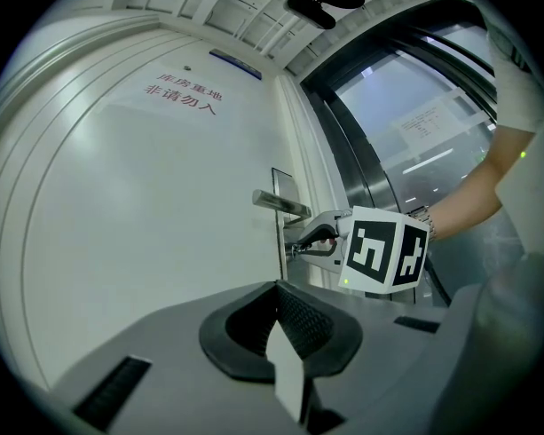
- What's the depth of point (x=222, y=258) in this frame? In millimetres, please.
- 186 millimetres
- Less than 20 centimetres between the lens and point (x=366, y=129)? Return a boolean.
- False
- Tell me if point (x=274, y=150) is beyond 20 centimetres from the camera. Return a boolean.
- True
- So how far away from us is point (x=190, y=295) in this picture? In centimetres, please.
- 14 centimetres
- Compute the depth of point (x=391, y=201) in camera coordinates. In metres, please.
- 0.47 metres
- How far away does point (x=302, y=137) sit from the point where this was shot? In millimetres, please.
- 414 millimetres
